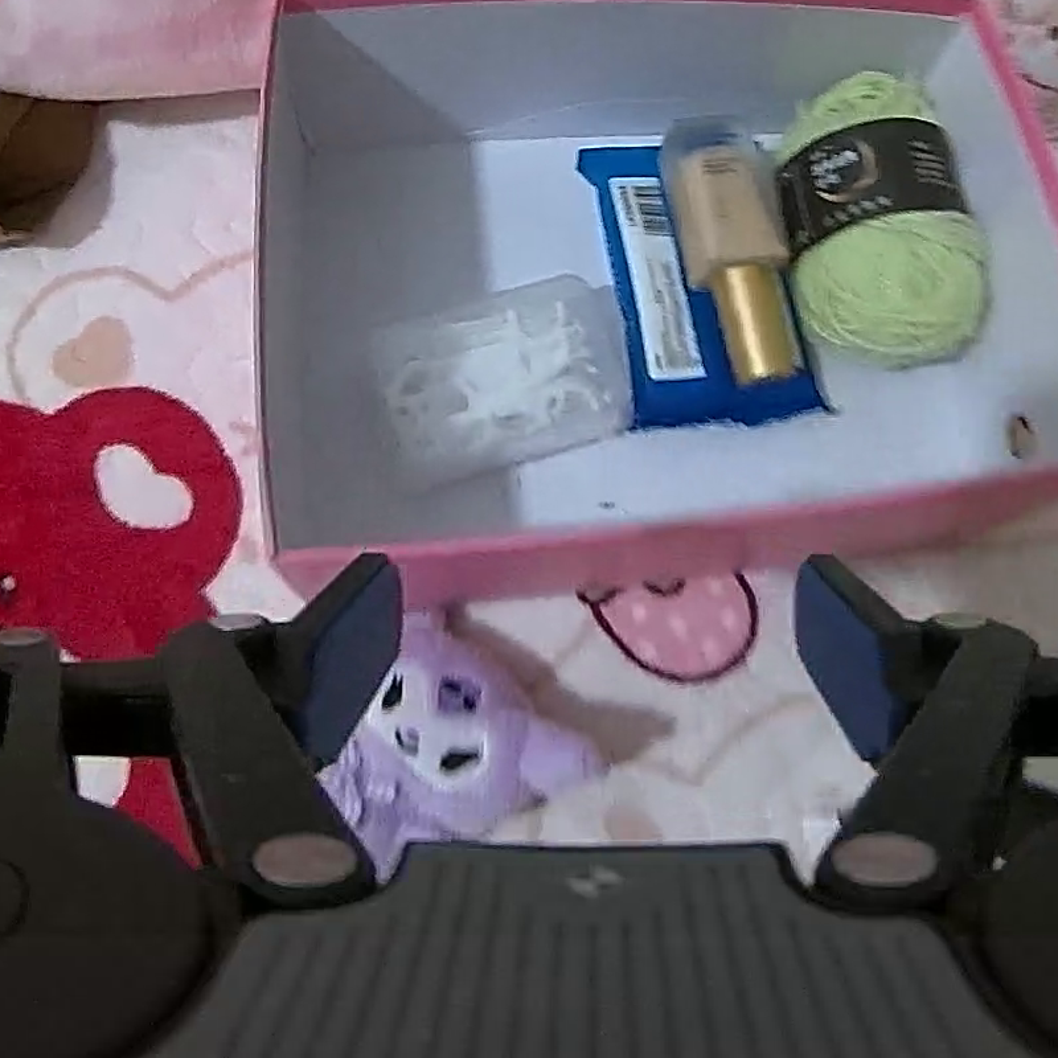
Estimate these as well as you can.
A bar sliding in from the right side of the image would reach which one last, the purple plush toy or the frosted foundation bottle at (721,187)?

the purple plush toy

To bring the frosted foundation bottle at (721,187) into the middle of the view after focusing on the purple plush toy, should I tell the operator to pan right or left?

right

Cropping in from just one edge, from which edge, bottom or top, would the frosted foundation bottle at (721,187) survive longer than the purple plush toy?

bottom

